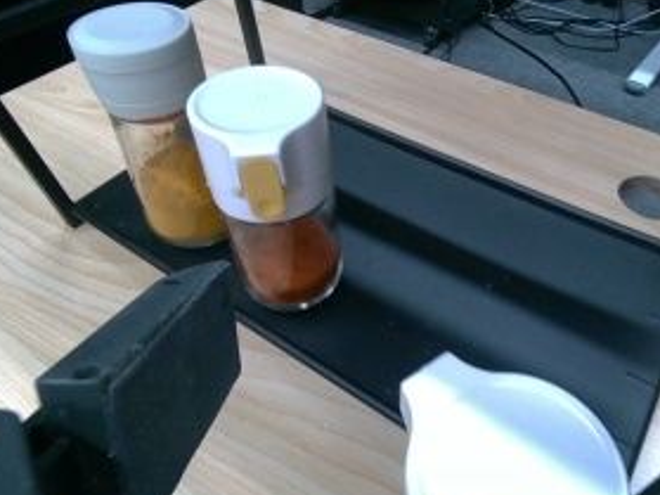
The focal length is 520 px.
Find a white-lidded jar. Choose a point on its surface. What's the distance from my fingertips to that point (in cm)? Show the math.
Where the fingertips would meet: pixel (449, 276), depth: about 11.2 cm
White-lidded jar: pixel (131, 39), depth: about 24.0 cm
Ahead = object depth - fingertip depth = 24.0 - 11.2 = 12.8 cm
Right of the fingertips: about -13.9 cm
Down from the fingertips: about -10.4 cm
Distance = sqrt(ahead^2 + right^2 + down^2) = sqrt(12.8^2 + (-13.9)^2 + (-10.4)^2) = 21.6 cm
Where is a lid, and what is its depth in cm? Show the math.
Position in the image: (256, 105)
Edges: (202, 154), (328, 133)
Size in the image = sqrt((328 - 202)^2 + (154 - 133)^2) = 128 px
Real size: about 5.5 cm
Depth = focal length * real size / size in the image = 520 * 5.5 / 128 = 22.3 cm
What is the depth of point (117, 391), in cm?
5.9
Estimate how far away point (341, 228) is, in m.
0.353
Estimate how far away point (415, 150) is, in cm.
40.6
